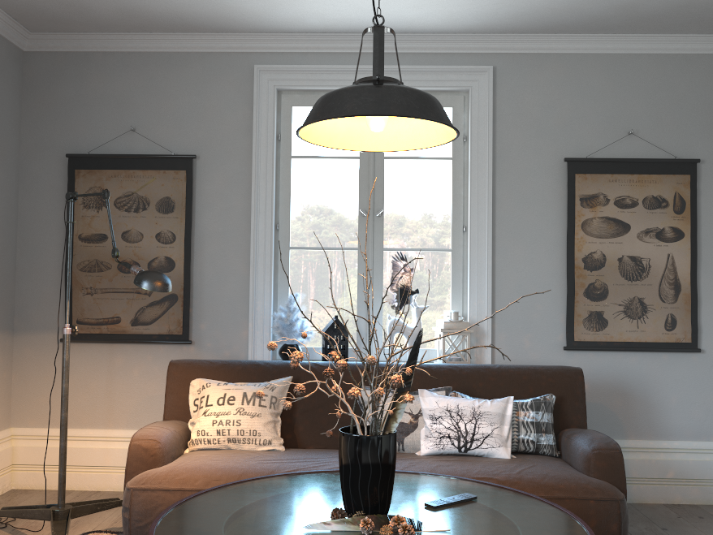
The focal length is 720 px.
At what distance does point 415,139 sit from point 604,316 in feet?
7.63

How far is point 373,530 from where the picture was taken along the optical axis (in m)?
2.09

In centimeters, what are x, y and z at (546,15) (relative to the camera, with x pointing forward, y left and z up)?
(399, -105, 139)

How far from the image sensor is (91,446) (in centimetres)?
427

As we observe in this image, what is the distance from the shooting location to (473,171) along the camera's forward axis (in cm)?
431

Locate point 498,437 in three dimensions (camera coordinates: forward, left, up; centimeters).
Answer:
(331, -65, -78)

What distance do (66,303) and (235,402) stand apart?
35.7 inches

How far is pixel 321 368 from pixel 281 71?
184 centimetres

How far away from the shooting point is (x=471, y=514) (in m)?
2.27

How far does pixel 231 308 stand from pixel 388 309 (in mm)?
947

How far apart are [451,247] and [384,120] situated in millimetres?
2224

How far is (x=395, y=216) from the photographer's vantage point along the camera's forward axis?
4366 millimetres

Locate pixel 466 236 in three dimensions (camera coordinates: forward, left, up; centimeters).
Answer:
(437, -67, 19)

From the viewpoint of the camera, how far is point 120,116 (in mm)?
4385

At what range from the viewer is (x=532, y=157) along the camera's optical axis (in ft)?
14.2

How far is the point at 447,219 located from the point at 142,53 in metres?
2.13

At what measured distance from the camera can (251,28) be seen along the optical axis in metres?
4.24

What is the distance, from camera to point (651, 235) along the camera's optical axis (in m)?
4.24
